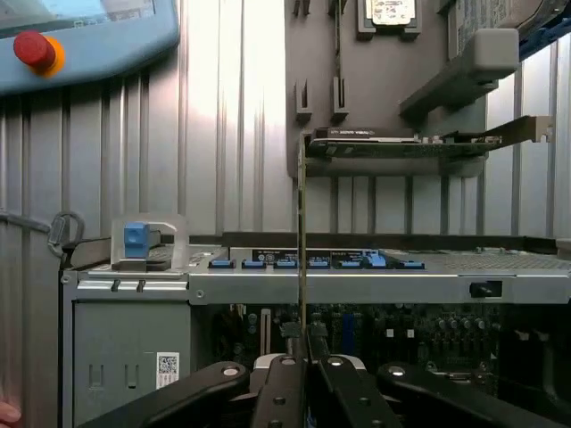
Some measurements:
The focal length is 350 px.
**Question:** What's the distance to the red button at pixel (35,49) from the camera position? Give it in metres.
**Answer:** Estimated at 0.298 metres.

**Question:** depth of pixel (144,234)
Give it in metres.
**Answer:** It's about 0.202 metres away.

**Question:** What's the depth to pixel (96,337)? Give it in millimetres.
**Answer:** 199 millimetres or so.

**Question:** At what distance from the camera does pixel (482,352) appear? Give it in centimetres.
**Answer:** Estimated at 35.8 centimetres.

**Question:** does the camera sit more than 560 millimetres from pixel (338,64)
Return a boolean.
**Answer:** False

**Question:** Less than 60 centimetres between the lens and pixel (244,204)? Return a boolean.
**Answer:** True

